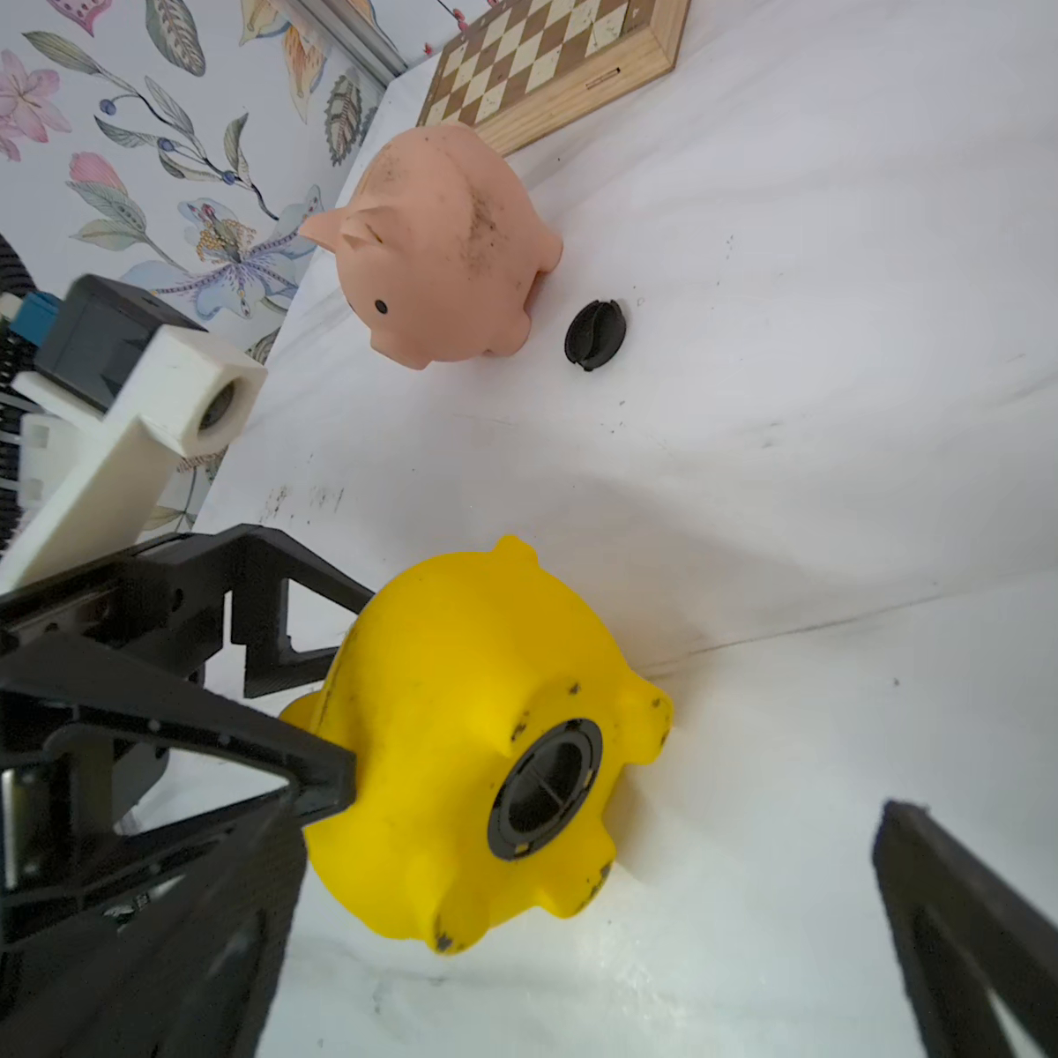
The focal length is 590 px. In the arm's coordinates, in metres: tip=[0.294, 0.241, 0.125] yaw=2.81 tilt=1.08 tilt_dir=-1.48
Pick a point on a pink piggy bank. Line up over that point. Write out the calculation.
Pink piggy bank: at (441, 244)
Spot straight below the gripper: (819, 842)
Error right in the picture ≈ -0.116 m
Error up in the picture ≈ 0.238 m
Picture right, in the arm's axes = (cos(yaw), sin(yaw)) = (cos(2.81), sin(2.81)) = (-0.946, 0.326)
Picture up, in the arm's axes = (-sin(yaw), cos(yaw)) = (-0.326, -0.946)
Move = error right · picture right + error up · picture up = -0.116 · (-0.946, 0.326) + 0.238 · (-0.326, -0.946) = (0.032, -0.263) m
Goal = tip + move = (0.294, 0.241) + (0.032, -0.263) = (0.326, -0.022) m
Length of the move = √(0.032² + (-0.263)²) = 0.265 m
Lined up to begin with (within 0.02 m)? 0.265 ≥ 0.02, so no
